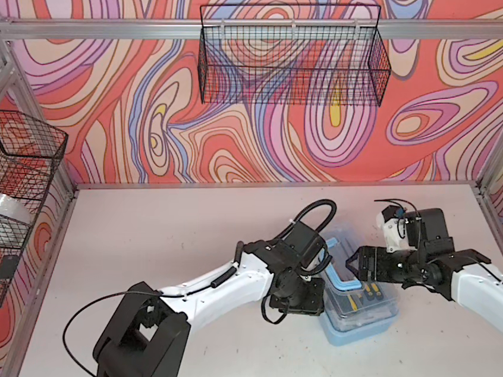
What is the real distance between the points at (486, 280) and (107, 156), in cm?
97.7
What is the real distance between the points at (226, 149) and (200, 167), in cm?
9.7
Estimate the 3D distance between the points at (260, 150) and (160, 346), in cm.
79.3
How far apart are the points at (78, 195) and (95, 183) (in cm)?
6.5
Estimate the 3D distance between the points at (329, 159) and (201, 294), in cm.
77.3
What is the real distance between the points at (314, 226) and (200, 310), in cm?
51.1
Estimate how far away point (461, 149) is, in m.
1.202
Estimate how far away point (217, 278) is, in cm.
57.5
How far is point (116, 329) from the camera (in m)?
0.527
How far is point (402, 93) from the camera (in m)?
1.067
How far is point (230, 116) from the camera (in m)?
1.114
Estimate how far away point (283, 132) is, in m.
1.160
